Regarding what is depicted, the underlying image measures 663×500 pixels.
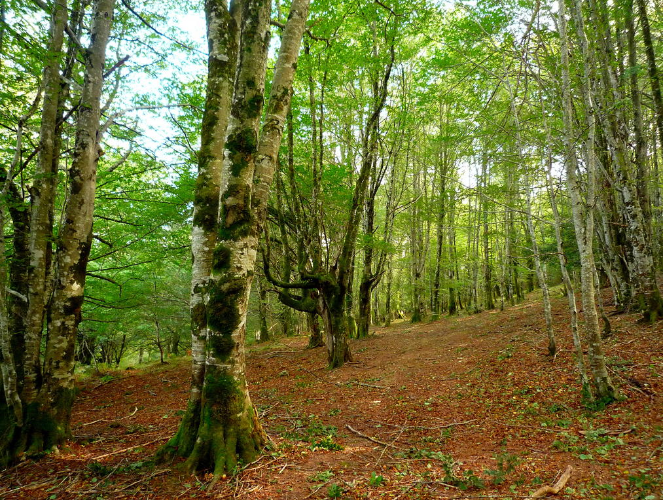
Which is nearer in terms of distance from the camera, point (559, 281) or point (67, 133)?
point (67, 133)

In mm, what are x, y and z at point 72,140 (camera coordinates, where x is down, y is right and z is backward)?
(-3472, -8187, -9922)

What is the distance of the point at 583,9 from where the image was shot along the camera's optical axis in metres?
7.29

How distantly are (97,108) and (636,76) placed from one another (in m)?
12.2

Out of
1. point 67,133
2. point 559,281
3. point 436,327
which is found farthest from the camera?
point 559,281

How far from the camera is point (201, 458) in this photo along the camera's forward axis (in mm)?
3414

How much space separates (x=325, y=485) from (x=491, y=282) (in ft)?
64.8

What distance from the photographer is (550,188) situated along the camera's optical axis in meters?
5.45

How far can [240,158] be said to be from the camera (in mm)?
3762

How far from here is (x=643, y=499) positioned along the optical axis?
8.29 ft

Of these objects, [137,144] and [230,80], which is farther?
[137,144]

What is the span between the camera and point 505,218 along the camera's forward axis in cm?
1706

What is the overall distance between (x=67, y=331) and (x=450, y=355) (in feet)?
30.2

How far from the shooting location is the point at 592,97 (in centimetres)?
697

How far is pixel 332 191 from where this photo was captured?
1141 centimetres

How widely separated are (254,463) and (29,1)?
680cm

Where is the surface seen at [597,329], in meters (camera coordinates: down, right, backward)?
(1.21, 4.07, -4.78)

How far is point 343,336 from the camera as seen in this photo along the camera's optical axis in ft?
31.7

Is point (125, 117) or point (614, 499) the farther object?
point (125, 117)

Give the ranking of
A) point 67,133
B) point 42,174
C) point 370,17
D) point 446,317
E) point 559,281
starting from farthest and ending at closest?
point 559,281
point 446,317
point 370,17
point 67,133
point 42,174

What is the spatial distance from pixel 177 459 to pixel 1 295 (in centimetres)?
304

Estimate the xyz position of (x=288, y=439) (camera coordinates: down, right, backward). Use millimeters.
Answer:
(2688, -604, -4445)

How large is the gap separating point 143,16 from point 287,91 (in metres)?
5.24
